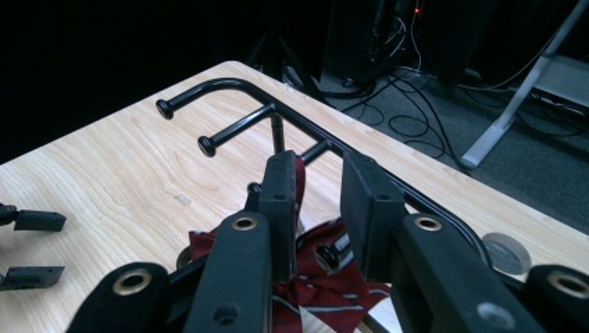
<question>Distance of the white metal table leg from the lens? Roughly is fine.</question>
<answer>About 133 cm.</answer>
